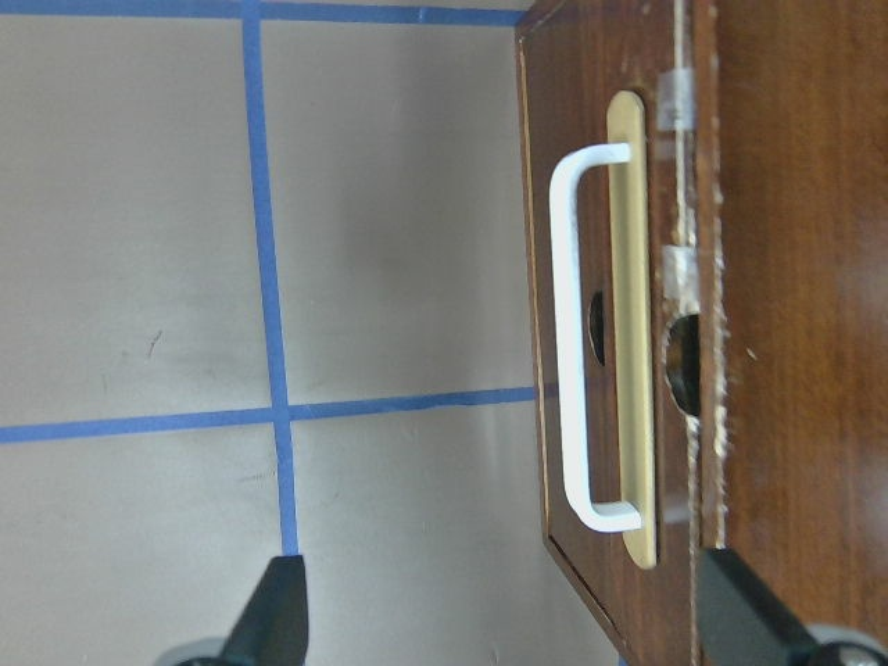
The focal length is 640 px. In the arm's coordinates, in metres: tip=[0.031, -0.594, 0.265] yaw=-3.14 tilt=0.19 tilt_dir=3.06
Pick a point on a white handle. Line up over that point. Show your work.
White handle: at (602, 516)
Where the gripper would land: (391, 373)
Error right in the image ≈ 0.076 m
Error up in the image ≈ -0.039 m
Image right, in the arm's axes = (cos(yaw), sin(yaw)) = (cos(-3.14), sin(-3.14)) = (-1.000, -0.002)
Image up, in the arm's axes = (-sin(yaw), cos(yaw)) = (0.002, -1.000)
Move = error right × image right + error up × image up = 0.076 × (-1.000, -0.002) + (-0.039) × (0.002, -1.000) = (-0.076, 0.039) m
Goal = tip + move = (0.031, -0.594) + (-0.076, 0.039) = (-0.045, -0.555) m
Distance to move = √((-0.076)² + 0.039²) = 0.085 m
Lined up before the move (within 0.02 m)? 0.085 ≥ 0.02, so no
